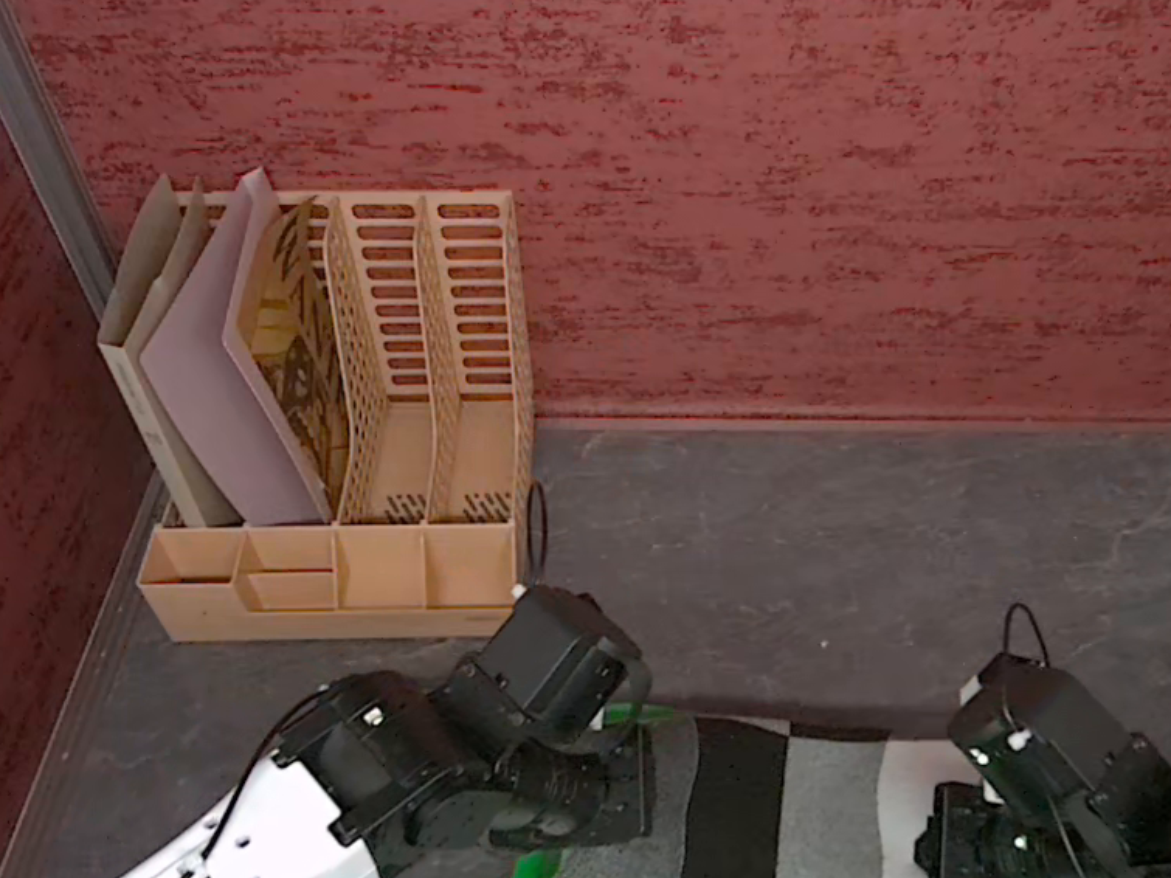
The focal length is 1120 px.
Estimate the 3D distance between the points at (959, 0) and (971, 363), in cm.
40.0
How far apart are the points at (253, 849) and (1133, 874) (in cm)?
38.2
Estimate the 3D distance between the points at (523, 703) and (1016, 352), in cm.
84.7
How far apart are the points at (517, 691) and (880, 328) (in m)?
0.757
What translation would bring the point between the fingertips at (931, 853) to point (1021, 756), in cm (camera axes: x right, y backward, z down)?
-0.3, 19.0, -10.2
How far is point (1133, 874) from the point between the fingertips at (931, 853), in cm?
23.6
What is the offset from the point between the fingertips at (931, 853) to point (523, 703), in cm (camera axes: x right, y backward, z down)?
-24.1, 19.9, -12.9
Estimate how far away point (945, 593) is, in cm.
110.5
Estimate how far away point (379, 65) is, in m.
0.948
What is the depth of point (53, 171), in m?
0.995
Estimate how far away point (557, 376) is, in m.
1.222
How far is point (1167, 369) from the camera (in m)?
1.217
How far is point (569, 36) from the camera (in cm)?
92.7
